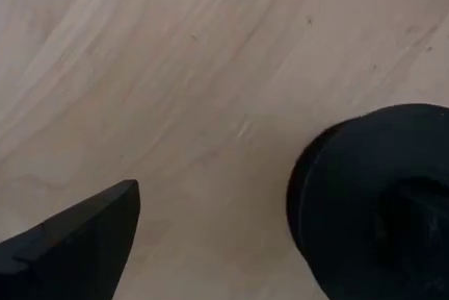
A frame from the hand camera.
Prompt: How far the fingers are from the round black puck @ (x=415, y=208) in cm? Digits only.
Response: 4

